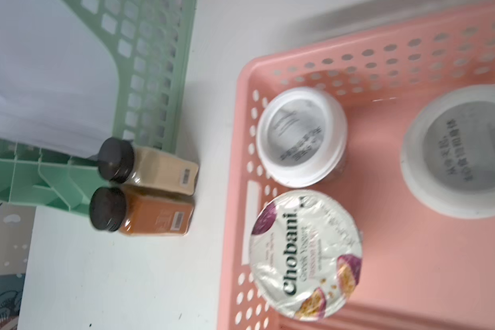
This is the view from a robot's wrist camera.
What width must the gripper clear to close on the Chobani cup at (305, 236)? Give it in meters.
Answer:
0.09 meters.
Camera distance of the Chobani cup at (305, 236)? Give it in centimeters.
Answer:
21 centimeters.
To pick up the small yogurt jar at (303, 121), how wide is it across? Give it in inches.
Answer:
3 inches.
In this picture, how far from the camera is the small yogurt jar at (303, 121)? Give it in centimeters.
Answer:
20 centimeters.
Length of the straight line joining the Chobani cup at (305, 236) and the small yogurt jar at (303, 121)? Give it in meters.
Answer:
0.08 meters.
